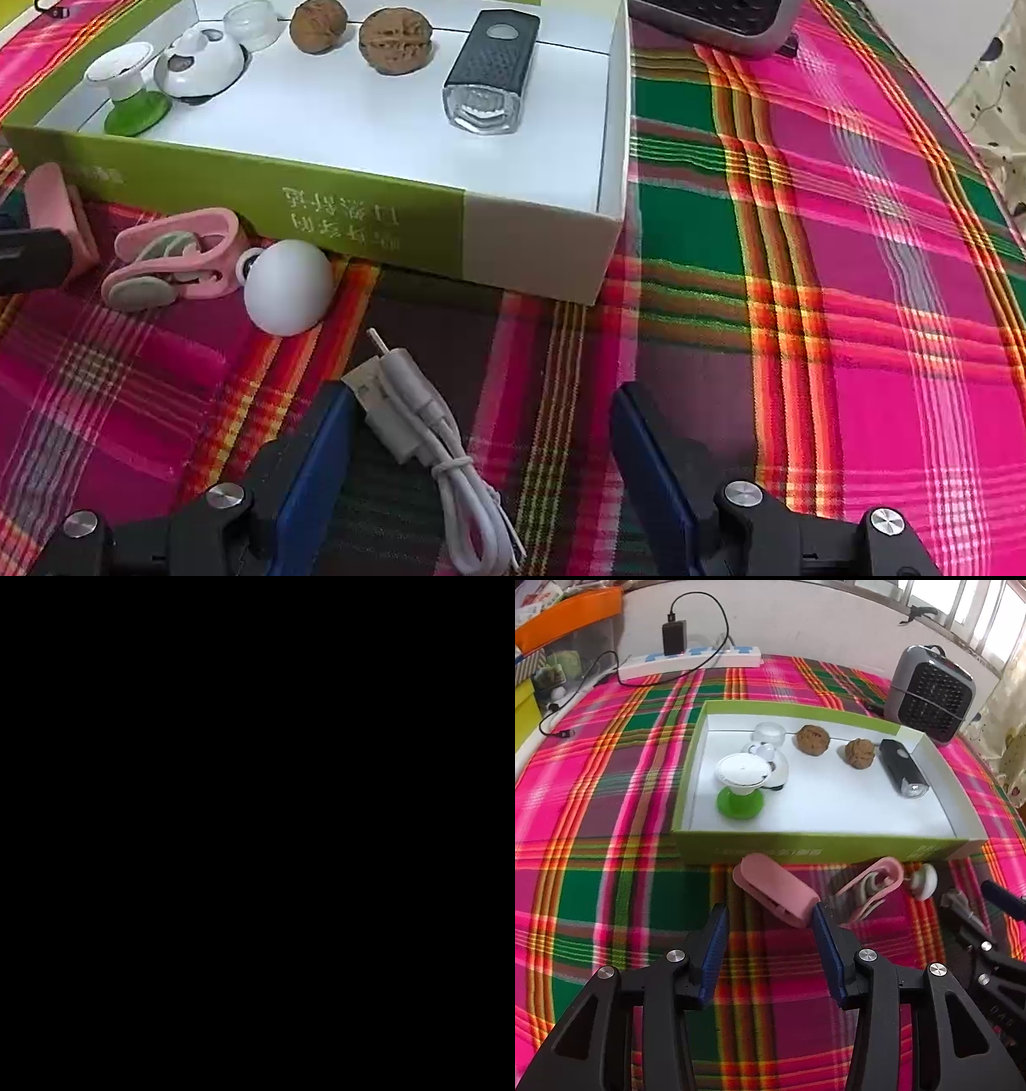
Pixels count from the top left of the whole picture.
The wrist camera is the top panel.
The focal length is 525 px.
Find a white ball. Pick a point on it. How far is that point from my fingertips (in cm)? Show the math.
Where the fingertips would meet: at (482, 404), depth ~ 12.9 cm
White ball: at (289, 285), depth ~ 12.2 cm
Ahead = object depth - fingertip depth = 12.2 - 12.9 = -0.7 cm
Right of the fingertips ~ -4.7 cm
Down from the fingertips ~ -3.0 cm
Straight-line distance = sqrt(ahead**2 + right**2 + down**2) = sqrt((-0.7)**2 + (-4.7)**2 + (-3.0)**2) = 5.6 cm
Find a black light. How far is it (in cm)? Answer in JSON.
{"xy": [492, 71], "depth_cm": 17.6}
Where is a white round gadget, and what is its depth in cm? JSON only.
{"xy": [201, 65], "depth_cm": 19.4}
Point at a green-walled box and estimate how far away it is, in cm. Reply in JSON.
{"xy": [345, 205], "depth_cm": 13.1}
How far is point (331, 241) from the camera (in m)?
0.146
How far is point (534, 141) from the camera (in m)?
0.185
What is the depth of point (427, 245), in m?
0.137
